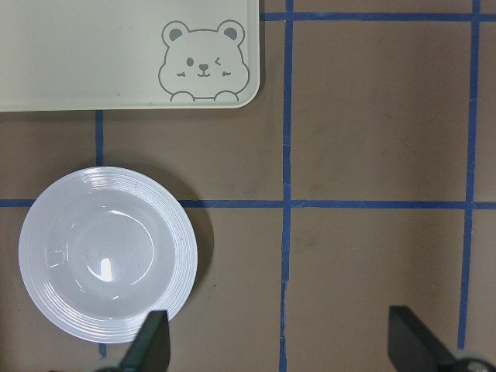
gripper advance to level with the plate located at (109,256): 30.7 cm
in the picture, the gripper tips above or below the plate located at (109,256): below
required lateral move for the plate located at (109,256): left
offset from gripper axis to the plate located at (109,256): 19.7 cm to the left and 6.9 cm down
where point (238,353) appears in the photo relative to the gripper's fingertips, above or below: below
